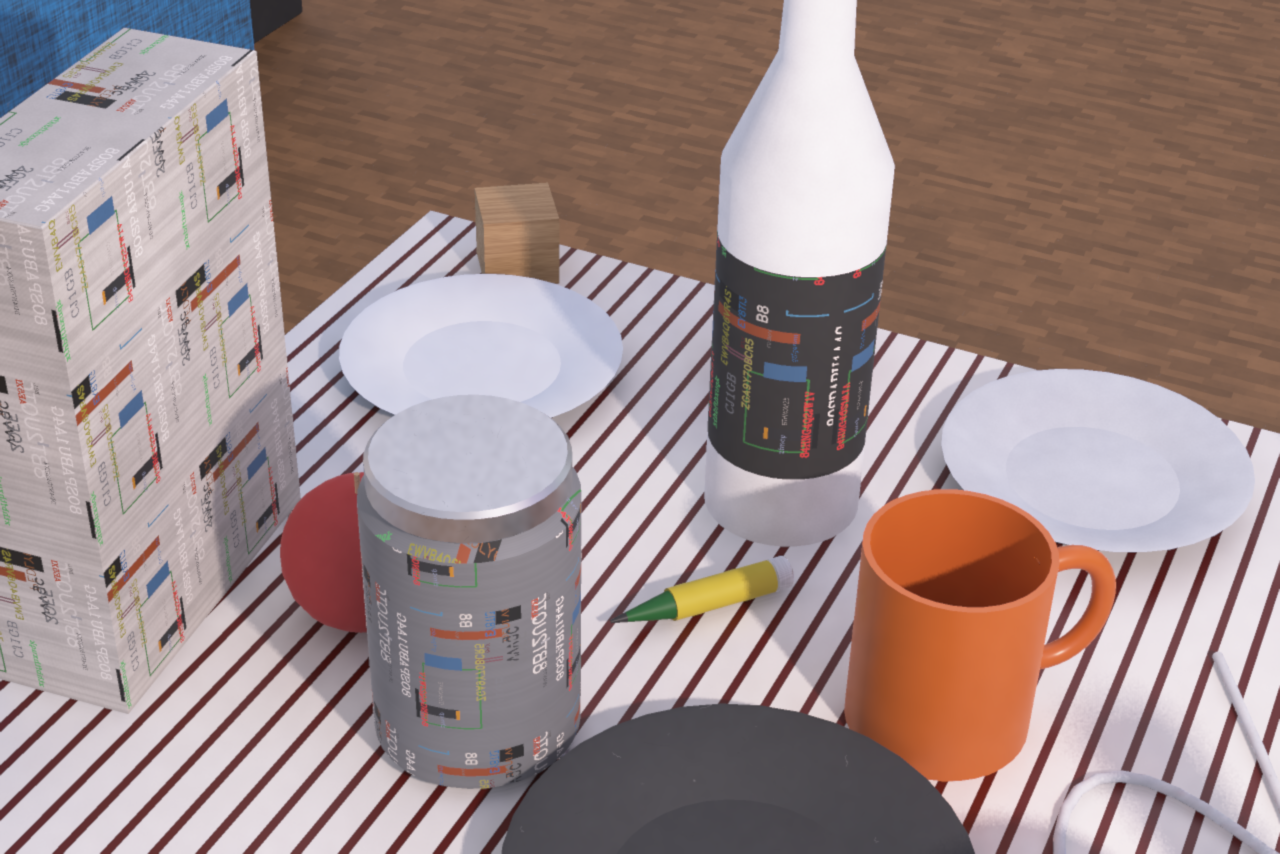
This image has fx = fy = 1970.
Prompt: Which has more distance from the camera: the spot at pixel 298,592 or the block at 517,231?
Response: I'd go with the block at 517,231.

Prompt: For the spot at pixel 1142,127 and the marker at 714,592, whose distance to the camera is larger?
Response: The spot at pixel 1142,127 is deeper.

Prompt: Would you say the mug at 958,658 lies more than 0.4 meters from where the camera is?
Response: Yep

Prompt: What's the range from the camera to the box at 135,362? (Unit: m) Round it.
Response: About 0.78 meters.

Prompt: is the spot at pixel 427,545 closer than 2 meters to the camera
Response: Yep

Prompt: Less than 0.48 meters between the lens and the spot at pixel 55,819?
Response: Nope

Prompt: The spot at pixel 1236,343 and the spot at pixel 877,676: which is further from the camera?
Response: The more distant is the spot at pixel 1236,343.

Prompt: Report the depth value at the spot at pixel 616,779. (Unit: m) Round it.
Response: Roughly 0.80 meters from the viewpoint.

